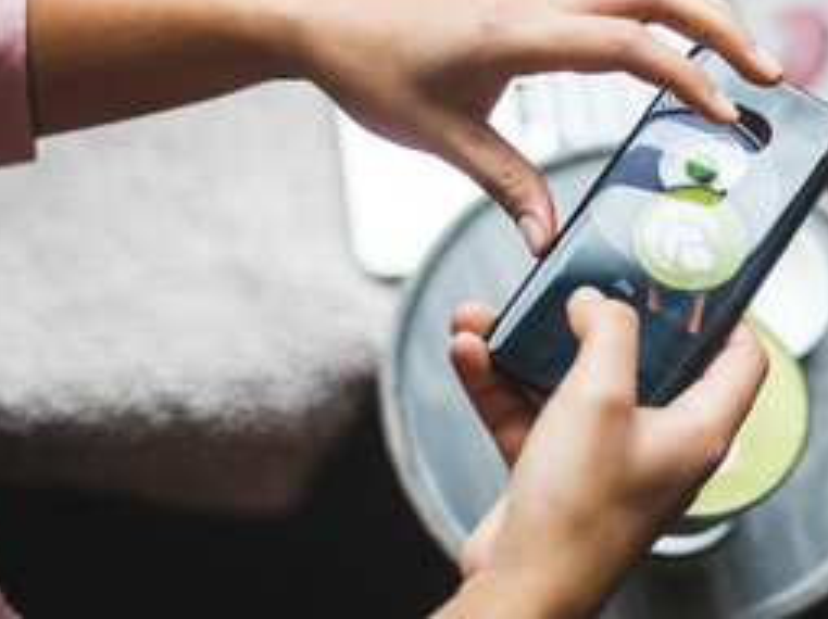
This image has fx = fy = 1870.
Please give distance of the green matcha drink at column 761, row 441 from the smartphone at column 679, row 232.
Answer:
12.7 centimeters.
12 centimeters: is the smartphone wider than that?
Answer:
No.
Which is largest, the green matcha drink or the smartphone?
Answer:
The smartphone.
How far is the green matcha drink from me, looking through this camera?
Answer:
81.4 centimeters.
